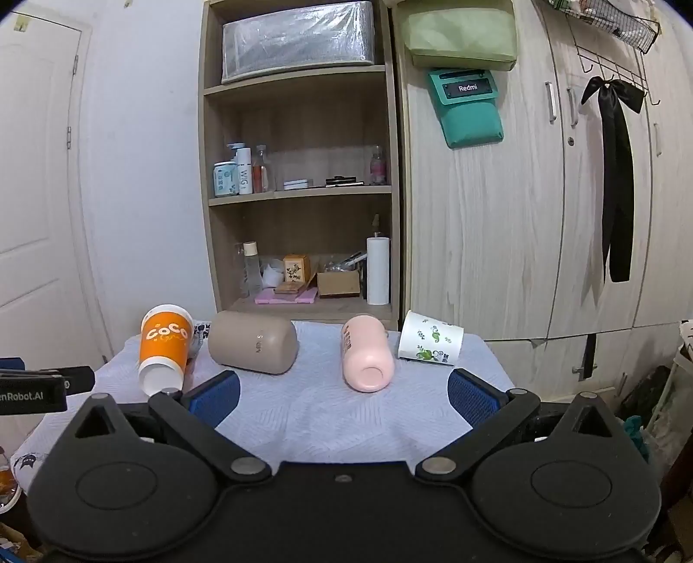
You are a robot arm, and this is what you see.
what is distance between the pink cup near column 366, row 357 and the surface at column 451, row 190
=> They're about 44.8 cm apart.
what is distance between the surface at column 345, row 172 and the surface at column 155, row 529
=> approx 100.6 cm
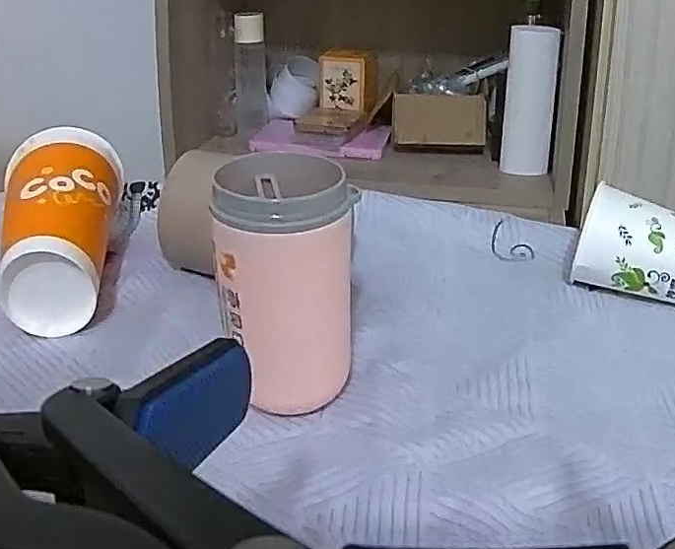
what is distance between the pale patterned cloth near column 523, row 413 and the surface at column 485, row 29
=> They're about 77.2 cm apart.
what is distance between the surface at column 132, row 220 and the surface at column 541, row 464
=> approx 34.6 cm
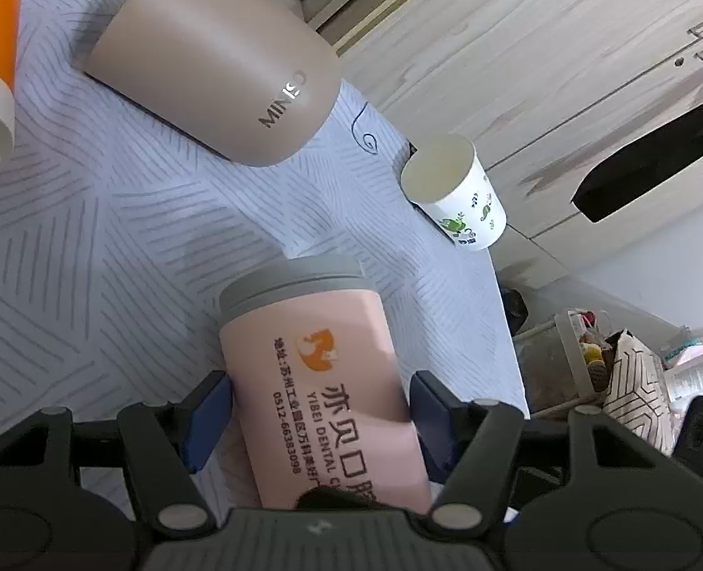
what is distance between the surface at column 616, row 463 and the pink cup near column 321, row 381
=> They're about 8.2 cm apart.
what is distance between the surface at column 646, row 464 and the surface at column 280, row 461
=> approx 9.9 cm
